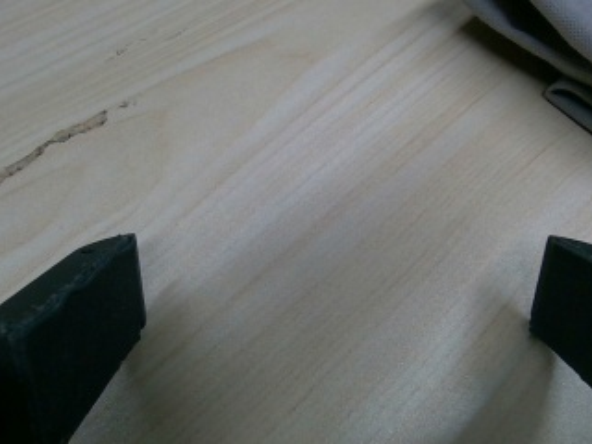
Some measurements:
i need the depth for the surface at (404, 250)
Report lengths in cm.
10.9 centimeters
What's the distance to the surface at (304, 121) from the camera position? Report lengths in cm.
12.9 centimeters
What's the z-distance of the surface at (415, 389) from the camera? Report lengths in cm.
9.4 centimeters
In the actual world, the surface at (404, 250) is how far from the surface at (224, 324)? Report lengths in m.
0.051 meters
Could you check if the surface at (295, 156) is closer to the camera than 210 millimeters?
Yes
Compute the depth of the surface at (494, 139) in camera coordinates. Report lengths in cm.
12.5 centimeters
